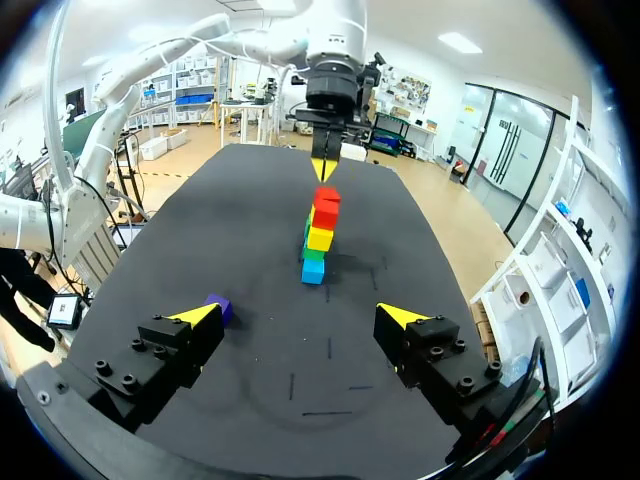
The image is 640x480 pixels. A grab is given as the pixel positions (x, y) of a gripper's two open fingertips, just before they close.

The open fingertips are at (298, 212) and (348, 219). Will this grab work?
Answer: Yes

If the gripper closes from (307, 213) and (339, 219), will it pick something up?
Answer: Yes

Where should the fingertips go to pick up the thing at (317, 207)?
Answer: [[304, 214], [342, 221]]

